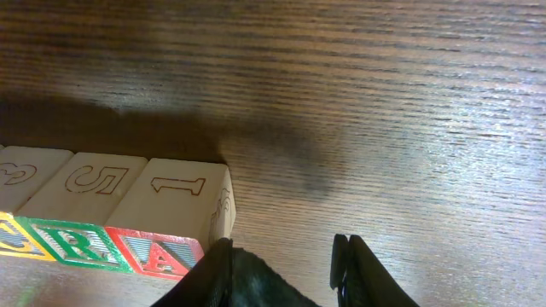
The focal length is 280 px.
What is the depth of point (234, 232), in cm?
12.8
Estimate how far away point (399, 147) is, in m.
0.086
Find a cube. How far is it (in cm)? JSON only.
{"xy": [173, 216], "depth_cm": 7.9}
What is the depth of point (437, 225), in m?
0.106
